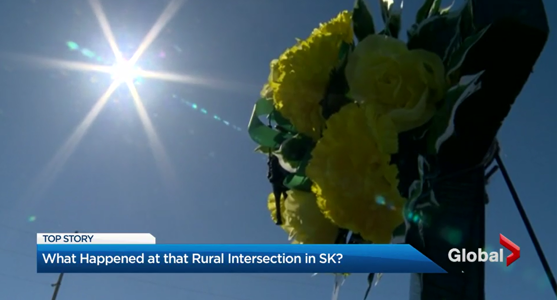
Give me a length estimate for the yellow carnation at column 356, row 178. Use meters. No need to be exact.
0.09
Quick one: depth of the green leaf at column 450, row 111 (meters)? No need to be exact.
0.49
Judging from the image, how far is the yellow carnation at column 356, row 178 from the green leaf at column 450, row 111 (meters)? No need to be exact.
0.08
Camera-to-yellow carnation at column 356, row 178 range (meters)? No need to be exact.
0.50
